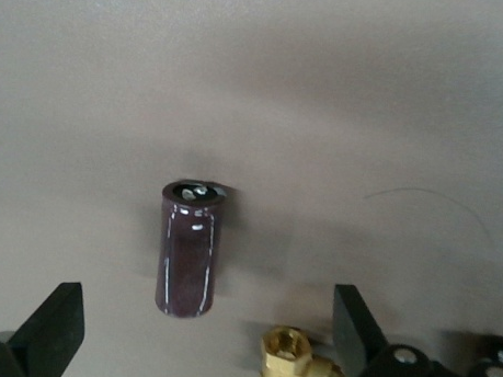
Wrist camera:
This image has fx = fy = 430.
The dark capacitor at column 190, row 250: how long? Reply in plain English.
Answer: Approximately 66 mm.
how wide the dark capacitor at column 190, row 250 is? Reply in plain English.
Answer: About 27 mm.
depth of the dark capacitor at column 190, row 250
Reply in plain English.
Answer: 194 mm or so.
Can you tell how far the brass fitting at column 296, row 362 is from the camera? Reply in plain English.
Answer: Roughly 208 mm.
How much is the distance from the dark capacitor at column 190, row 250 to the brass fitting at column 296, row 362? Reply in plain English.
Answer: They're about 79 mm apart.
